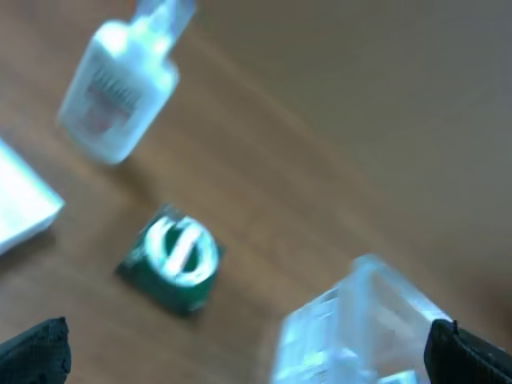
Right now, the bottle at pixel column 126, row 78 is 8.3 in from the gripper tips.
